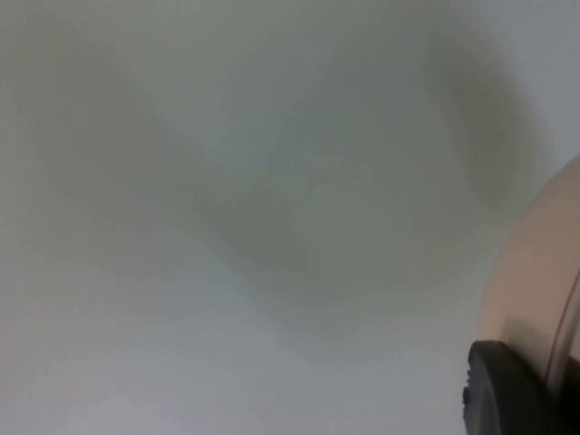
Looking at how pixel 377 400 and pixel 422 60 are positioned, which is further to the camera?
pixel 377 400

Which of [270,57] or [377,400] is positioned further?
[377,400]

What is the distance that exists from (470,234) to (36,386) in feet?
0.71

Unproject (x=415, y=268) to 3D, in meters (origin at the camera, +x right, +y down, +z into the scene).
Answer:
(0.058, 0.020, 0.265)

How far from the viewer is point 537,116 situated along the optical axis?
0.846 feet

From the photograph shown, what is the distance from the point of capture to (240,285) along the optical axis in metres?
0.26

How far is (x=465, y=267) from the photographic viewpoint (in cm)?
26.7

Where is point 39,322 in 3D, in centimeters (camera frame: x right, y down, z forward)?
(-11.6, 4.3, 25.6)

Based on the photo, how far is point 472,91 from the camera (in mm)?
254

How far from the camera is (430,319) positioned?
0.886 ft

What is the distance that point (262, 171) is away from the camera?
252mm

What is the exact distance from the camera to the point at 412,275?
0.872 feet

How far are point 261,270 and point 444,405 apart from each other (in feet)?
0.38

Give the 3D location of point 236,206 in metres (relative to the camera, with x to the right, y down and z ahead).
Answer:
(-0.026, -0.010, 0.254)

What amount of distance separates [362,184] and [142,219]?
10.1 centimetres

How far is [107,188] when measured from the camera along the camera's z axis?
9.78 inches

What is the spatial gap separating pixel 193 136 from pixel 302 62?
0.06 metres

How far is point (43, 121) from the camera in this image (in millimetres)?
242

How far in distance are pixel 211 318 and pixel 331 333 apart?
5.8cm

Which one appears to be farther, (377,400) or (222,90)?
(377,400)

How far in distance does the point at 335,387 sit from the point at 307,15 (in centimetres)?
17.3
